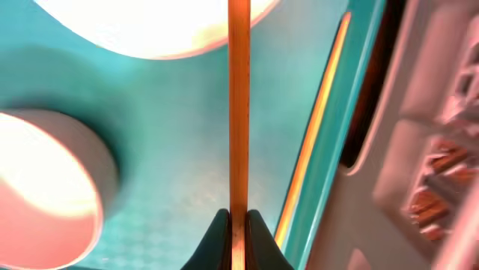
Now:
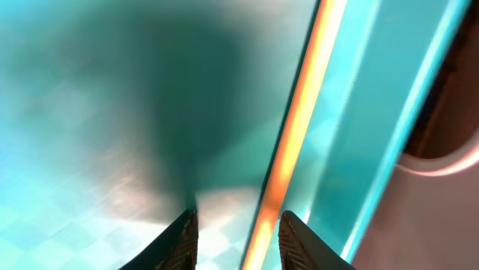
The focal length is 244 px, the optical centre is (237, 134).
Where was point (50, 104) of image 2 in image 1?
[183, 142]
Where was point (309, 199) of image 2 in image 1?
[299, 188]
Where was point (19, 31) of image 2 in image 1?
[176, 115]
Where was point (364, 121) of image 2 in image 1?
[321, 150]
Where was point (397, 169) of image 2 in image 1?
[340, 173]
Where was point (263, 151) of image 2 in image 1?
[273, 163]
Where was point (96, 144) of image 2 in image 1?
[199, 158]
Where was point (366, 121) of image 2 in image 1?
[322, 150]
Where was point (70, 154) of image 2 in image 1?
[188, 162]
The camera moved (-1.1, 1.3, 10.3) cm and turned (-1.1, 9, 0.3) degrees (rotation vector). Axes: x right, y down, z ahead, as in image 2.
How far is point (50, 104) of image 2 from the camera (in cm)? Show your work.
In image 1: (183, 142)
Lens distortion: small
With the camera's turn undone = (183, 142) rotated by (1.1, -9, -0.3) degrees = (141, 138)
Parallax in x = 141 - 50 = 91 px
Pixels from centre = 141 - 237 = -96 px
Depth = (focal length * move right - pixels from centre * move ahead) / parallax = (244 * (-1.1) - (-96) * 10.3) / 91 = (-268.4 - (-988.8)) / 91 = 720.4 / 91 = 7.9 cm
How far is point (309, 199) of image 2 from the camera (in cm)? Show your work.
In image 1: (299, 188)
Lens distortion: small
With the camera's turn undone = (299, 188) rotated by (1.1, -9, -0.3) degrees = (260, 182)
Parallax in x = 260 - 309 = -49 px
Pixels from centre = 260 - 237 = 23 px
Depth = (focal length * move right - pixels from centre * move ahead) / parallax = (244 * (-1.1) - 23 * 10.3) / (-49) = (-268.4 - 236.9) / (-49) = -505.3 / (-49) = 10.3 cm
